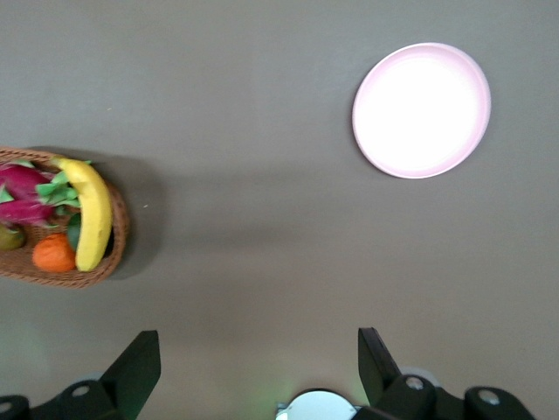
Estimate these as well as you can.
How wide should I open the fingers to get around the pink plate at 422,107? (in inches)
7.9 in.
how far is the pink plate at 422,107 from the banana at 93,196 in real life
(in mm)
524 mm.
